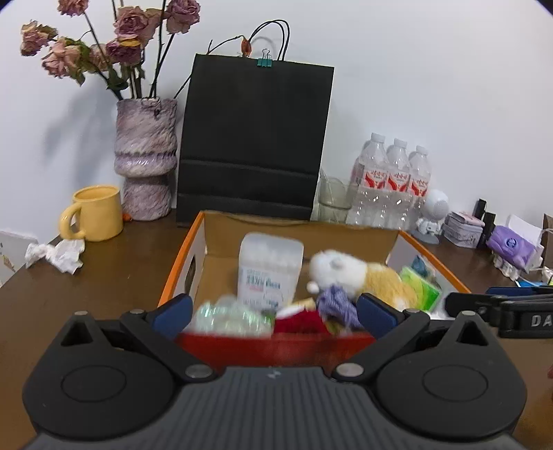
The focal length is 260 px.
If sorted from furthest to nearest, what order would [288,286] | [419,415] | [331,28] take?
1. [331,28]
2. [288,286]
3. [419,415]

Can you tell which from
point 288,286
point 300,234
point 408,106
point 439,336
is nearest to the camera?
point 439,336

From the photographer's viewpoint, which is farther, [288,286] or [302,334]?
[288,286]

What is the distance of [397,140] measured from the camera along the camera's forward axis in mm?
521

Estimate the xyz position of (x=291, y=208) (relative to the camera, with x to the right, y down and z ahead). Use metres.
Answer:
(0.029, -0.044, 0.479)

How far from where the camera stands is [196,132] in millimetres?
418

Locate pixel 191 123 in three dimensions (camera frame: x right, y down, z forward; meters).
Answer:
(-0.148, -0.192, 0.411)

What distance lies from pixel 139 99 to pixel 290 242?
0.365 metres

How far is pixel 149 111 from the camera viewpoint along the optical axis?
0.383 m

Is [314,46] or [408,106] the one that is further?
[408,106]

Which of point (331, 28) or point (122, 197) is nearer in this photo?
point (331, 28)

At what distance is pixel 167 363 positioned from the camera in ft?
0.199

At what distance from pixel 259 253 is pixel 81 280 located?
256mm

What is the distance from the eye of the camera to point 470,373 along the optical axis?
46 mm

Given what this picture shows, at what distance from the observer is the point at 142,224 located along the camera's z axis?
0.464 m

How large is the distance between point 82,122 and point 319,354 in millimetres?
704

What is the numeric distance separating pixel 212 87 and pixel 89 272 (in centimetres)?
36.1

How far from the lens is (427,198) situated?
0.563m

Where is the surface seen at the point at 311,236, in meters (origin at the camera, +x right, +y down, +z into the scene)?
(0.055, 0.007, 0.394)

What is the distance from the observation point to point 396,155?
53.2 centimetres

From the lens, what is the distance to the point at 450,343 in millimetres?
62

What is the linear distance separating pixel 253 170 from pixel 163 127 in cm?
19.0

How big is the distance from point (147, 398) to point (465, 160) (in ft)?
2.672
